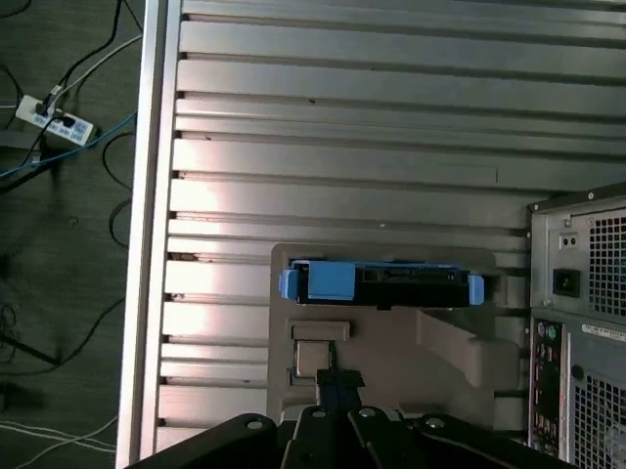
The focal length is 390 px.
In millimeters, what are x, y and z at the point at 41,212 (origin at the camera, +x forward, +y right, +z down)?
(1191, -835, -82)

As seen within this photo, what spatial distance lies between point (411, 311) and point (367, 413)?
26.7 centimetres

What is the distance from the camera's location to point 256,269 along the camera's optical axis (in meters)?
0.377

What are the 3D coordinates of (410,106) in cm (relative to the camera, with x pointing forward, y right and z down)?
(38.8, 10.0, -13.3)

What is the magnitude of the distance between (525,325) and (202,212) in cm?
33.6

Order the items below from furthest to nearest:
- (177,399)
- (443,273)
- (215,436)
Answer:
(177,399) → (443,273) → (215,436)

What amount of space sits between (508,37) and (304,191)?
263 millimetres

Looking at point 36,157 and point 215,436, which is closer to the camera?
point 215,436

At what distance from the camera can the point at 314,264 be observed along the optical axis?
0.720ft

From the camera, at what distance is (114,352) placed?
1.188m

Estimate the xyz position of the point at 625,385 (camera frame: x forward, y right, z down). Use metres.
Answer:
(0.261, 0.214, 0.100)

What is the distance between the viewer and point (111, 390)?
3.890ft

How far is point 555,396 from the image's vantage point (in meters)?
0.330

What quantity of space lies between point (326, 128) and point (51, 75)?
1.247 meters

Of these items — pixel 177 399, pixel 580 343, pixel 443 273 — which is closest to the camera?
pixel 443 273

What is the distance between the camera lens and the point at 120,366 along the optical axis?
1.187 metres

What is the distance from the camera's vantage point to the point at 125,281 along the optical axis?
1197 mm

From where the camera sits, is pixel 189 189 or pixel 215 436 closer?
pixel 215 436

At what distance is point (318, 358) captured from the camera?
35.8 centimetres

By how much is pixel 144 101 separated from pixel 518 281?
41.0 cm

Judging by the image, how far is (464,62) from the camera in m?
0.390

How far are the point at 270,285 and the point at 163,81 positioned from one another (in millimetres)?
229

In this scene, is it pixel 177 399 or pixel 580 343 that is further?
pixel 177 399
